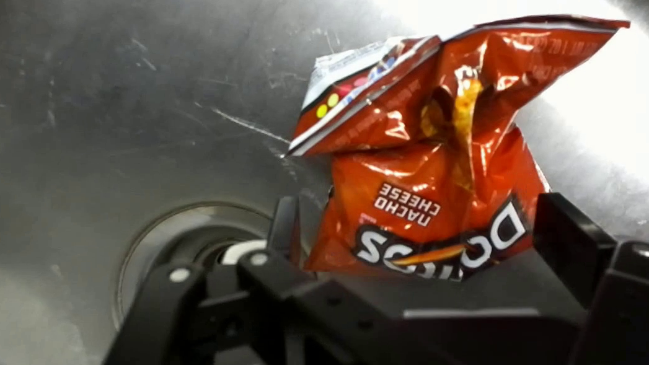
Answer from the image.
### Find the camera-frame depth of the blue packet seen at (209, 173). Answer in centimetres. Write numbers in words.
Not in the image.

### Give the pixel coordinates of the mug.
Not in the image.

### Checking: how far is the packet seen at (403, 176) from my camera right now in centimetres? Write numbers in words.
Eighteen centimetres.

